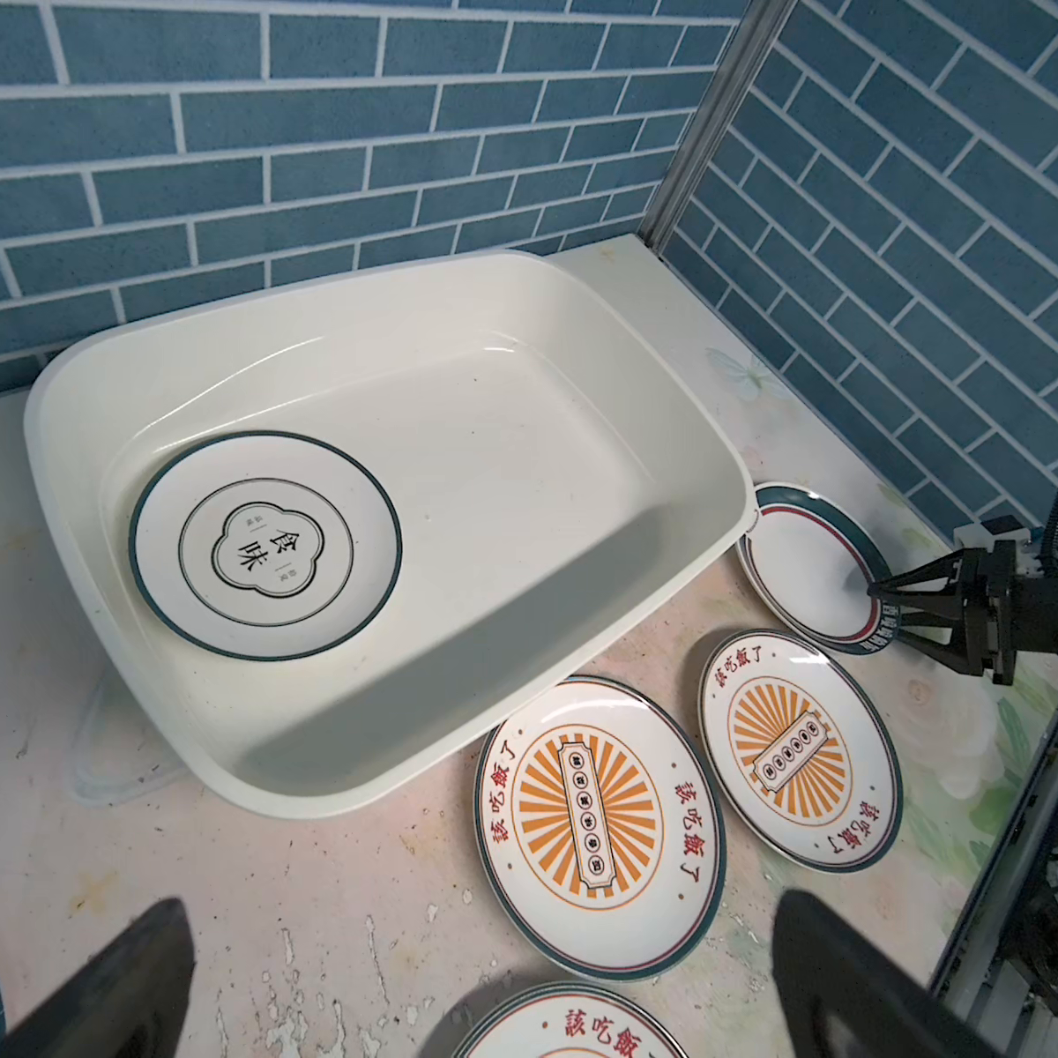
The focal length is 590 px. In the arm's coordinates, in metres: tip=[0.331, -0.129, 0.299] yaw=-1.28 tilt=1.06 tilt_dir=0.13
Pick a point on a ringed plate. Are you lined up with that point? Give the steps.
Ringed plate: pixel (264, 523)
Where the gripper would land if it went straight down: (332, 971)
Offset right in the image ≈ -0.081 m
Offset up in the image ≈ 0.258 m
Image right, in the arm's axes = (cos(yaw), sin(yaw)) = (cos(-1.28), sin(-1.28)) = (0.287, -0.958)
Image up, in the arm's axes = (-sin(yaw), cos(yaw)) = (0.958, 0.287)
Move = offset right × image right + offset up × image up = -0.081 × (0.287, -0.958) + 0.258 × (0.958, 0.287) = (0.224, 0.152) m
Goal = tip + move = (0.331, -0.129) + (0.224, 0.152) = (0.555, 0.023) m
Distance to move = √(0.224² + 0.152²) = 0.271 m
Lined up (within 0.02 m)? 0.271 ≥ 0.02, so no
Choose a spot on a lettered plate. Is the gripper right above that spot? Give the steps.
Lettered plate: pixel (599, 821)
Where the gripper would land if it went straight down: (332, 971)
Offset right in the image ≈ 0.169 m
Offset up in the image ≈ 0.079 m
Image right, in the arm's axes = (cos(yaw), sin(yaw)) = (cos(-1.28), sin(-1.28)) = (0.287, -0.958)
Image up, in the arm's axes = (-sin(yaw), cos(yaw)) = (0.958, 0.287)
Move = offset right × image right + offset up × image up = 0.169 × (0.287, -0.958) + 0.079 × (0.958, 0.287) = (0.124, -0.139) m
Goal = tip + move = (0.331, -0.129) + (0.124, -0.139) = (0.455, -0.268) m
Distance to move = √(0.124² + (-0.139)²) = 0.186 m
Lined up (within 0.02 m)? 0.186 ≥ 0.02, so no
